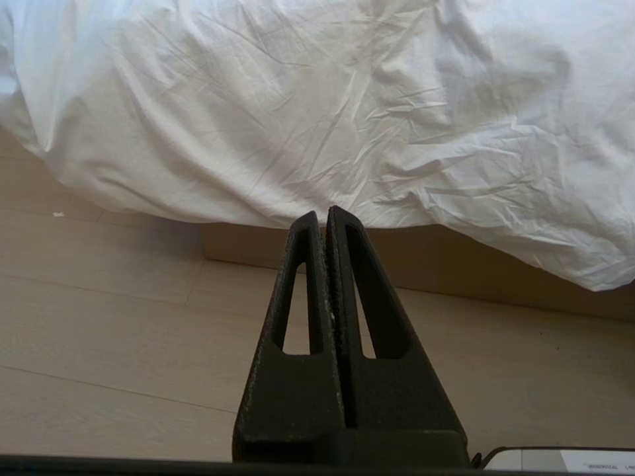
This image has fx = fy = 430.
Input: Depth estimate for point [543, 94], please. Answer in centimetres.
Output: about 47.2 centimetres
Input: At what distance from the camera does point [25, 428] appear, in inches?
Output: about 27.4 inches
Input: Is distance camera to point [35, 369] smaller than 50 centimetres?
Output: no
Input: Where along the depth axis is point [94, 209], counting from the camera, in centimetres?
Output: about 106.6 centimetres
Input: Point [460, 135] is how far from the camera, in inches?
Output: about 20.7 inches
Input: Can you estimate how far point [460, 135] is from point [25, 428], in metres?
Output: about 0.819 metres
